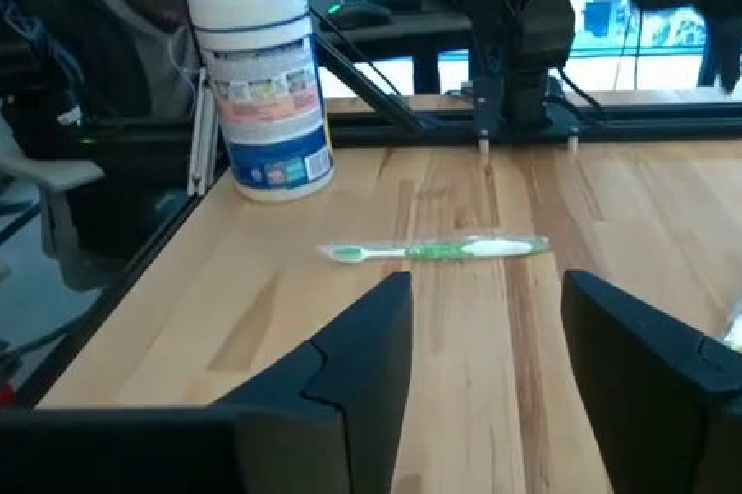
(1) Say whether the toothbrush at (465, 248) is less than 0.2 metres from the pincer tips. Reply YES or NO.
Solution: NO
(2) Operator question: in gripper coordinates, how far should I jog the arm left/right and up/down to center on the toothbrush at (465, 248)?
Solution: right 0.006 metres; down 0.151 metres
